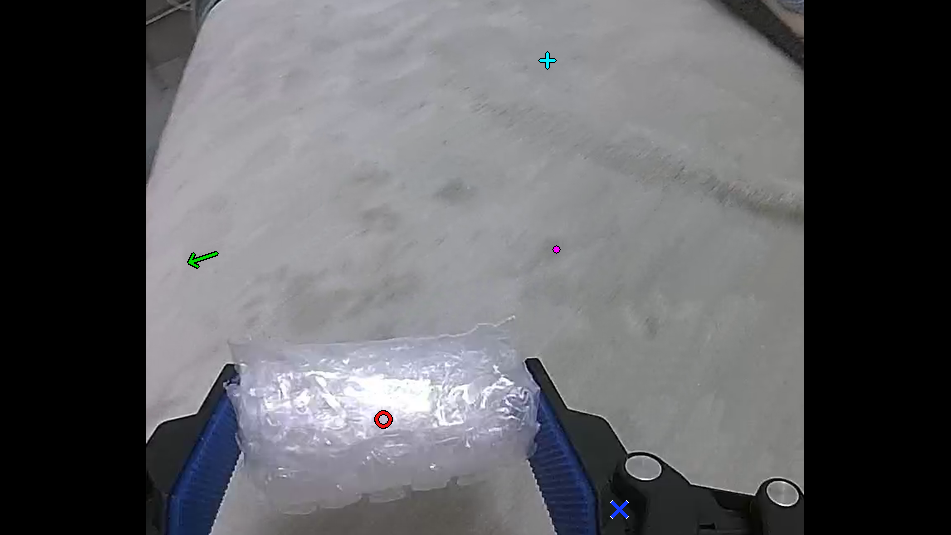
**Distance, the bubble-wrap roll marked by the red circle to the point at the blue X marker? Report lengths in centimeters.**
4.9cm or so.

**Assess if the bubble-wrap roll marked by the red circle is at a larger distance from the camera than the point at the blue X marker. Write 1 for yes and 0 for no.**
1

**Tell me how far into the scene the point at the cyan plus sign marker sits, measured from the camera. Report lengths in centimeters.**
32.8cm, roughly.

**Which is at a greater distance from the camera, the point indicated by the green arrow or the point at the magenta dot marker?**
That's the point indicated by the green arrow.

